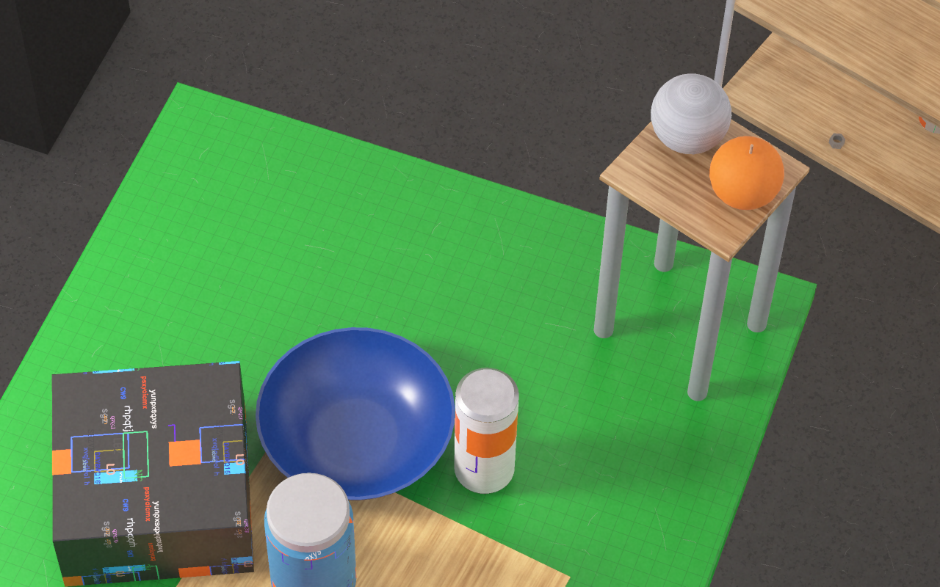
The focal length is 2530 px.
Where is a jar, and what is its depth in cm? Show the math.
Pixel: (310, 533)
Opposite edges: (265, 530), (353, 530)
Apparent size = 353 - 265 = 88 px
Real size ~ 7.2 cm
Depth = focal length * real size / apparent size = 2530 * 7.2 / 88 = 207.0 cm
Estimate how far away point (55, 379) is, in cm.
217.1
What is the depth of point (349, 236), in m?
2.360
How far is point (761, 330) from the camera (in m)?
2.308
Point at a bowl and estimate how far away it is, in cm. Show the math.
Pixel: (356, 411)
Opposite edges: (266, 377), (447, 445)
Apparent size = sqrt((447 - 266)**2 + (445 - 377)**2) = 193 px
Real size ~ 17.2 cm
Depth = focal length * real size / apparent size = 2530 * 17.2 / 193 = 225.5 cm
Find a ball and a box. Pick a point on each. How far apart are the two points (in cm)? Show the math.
Ball: pixel (691, 114), depth ~ 206.2 cm
Box: pixel (150, 474), depth ~ 212.2 cm
Offset across the image ~ 53.9 cm
Depth offset = 212.2 - 206.2 = 6.0 cm
Total distance = sqrt(offset across the image**2 + depth offset**2) = sqrt(53.9**2 + 6.0**2) = 54.2 cm
